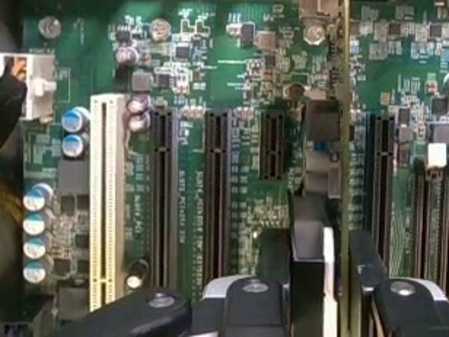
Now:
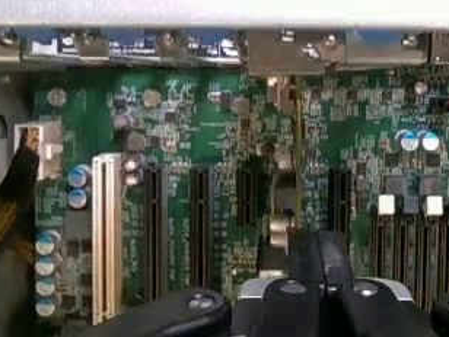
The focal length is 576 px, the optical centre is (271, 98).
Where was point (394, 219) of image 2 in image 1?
[443, 173]
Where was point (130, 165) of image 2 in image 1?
[135, 106]
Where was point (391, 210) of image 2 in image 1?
[442, 162]
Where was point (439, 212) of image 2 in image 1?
out of view
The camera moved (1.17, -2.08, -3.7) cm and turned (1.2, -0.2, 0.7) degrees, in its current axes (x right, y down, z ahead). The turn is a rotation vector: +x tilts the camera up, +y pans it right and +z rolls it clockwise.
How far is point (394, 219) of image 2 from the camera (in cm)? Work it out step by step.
Same point in image 1: (443, 173)
Lens distortion: small
With the camera's turn undone = (443, 173) rotated by (-1.2, 0.2, -0.7) degrees = (447, 183)
Shift in x = 447 - 394 = 53 px
Pixels from centre = 447 - 271 = 176 px
Depth = (focal length × move right - pixels from centre × move ahead) / shift = (576 × 1.17 - 176 × (-3.7)) / 53 = (673.92 - (-651.2)) / 53 = 1325.12 / 53 = 25.0 cm
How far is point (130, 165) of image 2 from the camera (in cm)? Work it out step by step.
Same point in image 1: (135, 106)
Lens distortion: small
With the camera's turn undone = (135, 106) rotated by (-1.2, 0.2, -0.7) degrees = (137, 120)
Shift in y = 120 - 165 = -45 px
Pixels from centre = 120 - 98 = 22 px
Depth = (focal length × move down - pixels from centre × move ahead) / shift = (576 × (-2.08) - 22 × (-3.7)) / (-45) = (-1198.08 - (-81.4)) / (-45) = -1116.68 / (-45) = 24.8 cm
